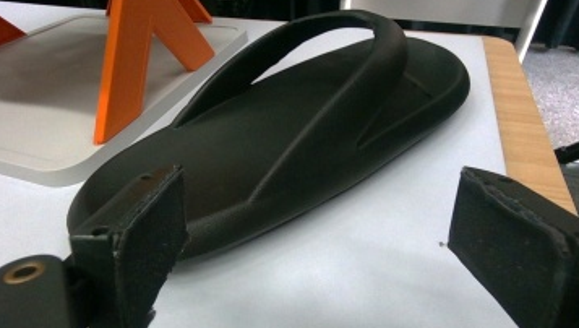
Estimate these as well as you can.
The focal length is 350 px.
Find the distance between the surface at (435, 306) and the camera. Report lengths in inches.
5.6 inches, roughly.
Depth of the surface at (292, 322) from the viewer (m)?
Around 0.138 metres.
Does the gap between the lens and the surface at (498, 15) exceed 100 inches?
No.
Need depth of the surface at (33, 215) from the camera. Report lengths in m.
0.187 metres or so.
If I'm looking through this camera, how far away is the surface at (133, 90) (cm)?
That's 23.0 centimetres.
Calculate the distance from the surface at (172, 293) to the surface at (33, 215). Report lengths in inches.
It comes to 4.0 inches.
